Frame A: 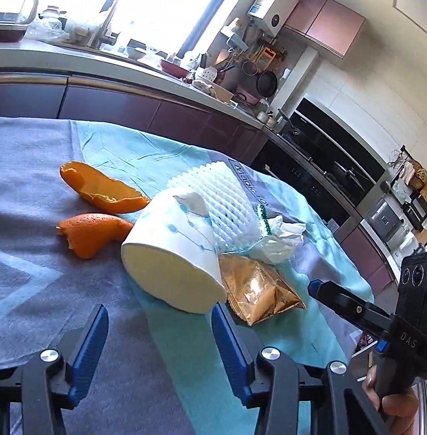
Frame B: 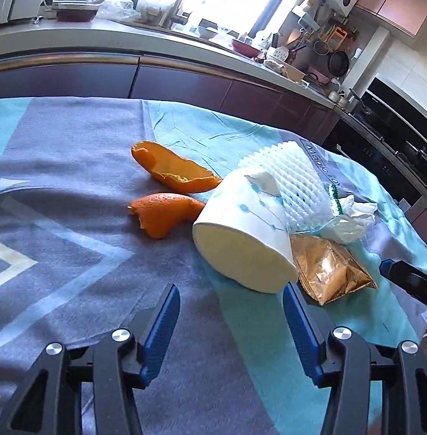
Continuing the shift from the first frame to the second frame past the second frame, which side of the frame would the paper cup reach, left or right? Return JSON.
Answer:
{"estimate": "right"}
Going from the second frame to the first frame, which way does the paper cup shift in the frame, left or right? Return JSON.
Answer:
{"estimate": "left"}
